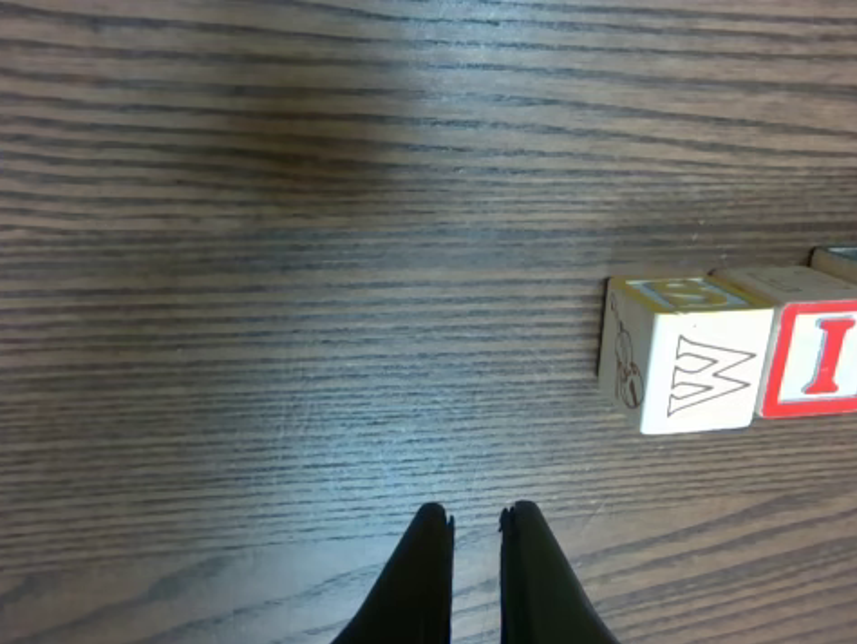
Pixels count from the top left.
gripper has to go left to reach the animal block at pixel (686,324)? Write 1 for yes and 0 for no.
0
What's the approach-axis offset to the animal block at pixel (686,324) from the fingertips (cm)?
4.5 cm.
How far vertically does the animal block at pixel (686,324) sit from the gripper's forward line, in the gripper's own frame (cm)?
Up 1.6 cm.
